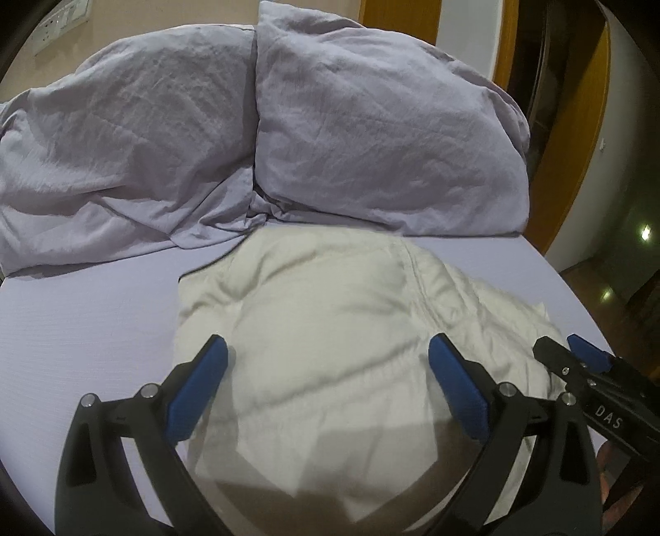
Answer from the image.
Using depth, how far is the cream garment @ (313,371) from the spot at (434,183)? Use inches. -> 13.1 in
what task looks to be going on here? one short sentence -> Grippers seem to be handling a cream padded fabric item on a bed, maybe to fold or spread it.
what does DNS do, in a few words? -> Translates domain names to IP addresses
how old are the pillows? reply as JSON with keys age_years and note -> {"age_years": null, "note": "can't tell age from a photo"}
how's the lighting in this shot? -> Indoor, a bit dim, with shadows
